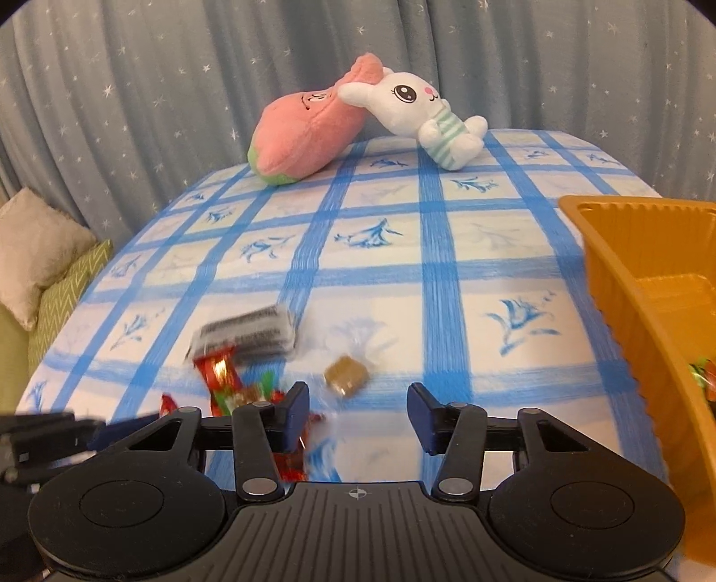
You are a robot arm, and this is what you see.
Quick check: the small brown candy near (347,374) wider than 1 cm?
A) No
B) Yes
B
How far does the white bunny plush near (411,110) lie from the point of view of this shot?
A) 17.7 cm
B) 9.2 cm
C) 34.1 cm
C
